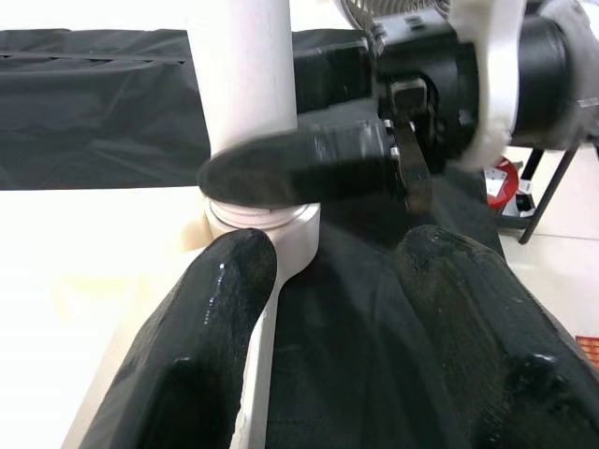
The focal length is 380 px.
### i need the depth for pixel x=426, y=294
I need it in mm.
82 mm

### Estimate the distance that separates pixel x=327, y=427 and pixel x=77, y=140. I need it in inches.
11.1 in

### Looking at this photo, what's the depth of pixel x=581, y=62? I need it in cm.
12.1 cm

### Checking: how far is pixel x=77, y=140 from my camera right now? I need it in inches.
11.6 in

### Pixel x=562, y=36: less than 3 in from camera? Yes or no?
no

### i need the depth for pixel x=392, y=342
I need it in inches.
6.2 in

